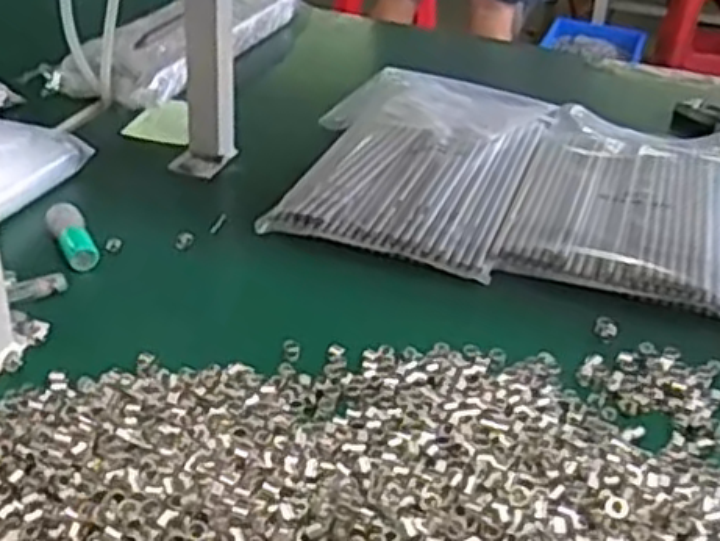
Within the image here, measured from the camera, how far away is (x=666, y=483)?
50.9cm

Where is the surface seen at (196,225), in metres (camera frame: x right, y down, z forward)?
(-0.132, -0.036, 0.777)

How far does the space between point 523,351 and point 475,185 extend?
0.22 meters

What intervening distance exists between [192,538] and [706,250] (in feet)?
1.57

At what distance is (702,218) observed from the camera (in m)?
0.79

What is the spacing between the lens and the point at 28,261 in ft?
2.52

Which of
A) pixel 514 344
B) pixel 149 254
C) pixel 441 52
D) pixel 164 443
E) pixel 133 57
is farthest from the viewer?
pixel 441 52

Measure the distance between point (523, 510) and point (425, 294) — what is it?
0.801 ft

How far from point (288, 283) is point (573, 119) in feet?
1.35

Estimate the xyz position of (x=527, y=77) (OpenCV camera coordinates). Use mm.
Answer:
(376, -434, 2136)

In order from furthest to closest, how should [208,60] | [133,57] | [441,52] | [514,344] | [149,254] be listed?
[441,52] > [133,57] > [208,60] > [149,254] > [514,344]

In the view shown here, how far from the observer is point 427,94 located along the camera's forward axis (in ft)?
3.15

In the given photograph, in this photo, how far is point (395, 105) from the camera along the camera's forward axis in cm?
91.4

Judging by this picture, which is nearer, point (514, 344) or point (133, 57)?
point (514, 344)

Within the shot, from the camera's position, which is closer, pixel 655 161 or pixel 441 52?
pixel 655 161

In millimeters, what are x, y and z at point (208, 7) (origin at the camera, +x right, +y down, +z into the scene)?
(-126, -219, 802)

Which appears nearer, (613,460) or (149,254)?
(613,460)

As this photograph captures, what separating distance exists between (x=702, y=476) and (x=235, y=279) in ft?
1.17

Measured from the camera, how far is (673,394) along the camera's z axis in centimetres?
60.1

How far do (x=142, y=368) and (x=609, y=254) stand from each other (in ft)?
1.21

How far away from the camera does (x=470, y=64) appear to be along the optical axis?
7.218ft

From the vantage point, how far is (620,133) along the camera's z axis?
957 millimetres

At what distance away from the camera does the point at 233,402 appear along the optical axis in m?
0.56
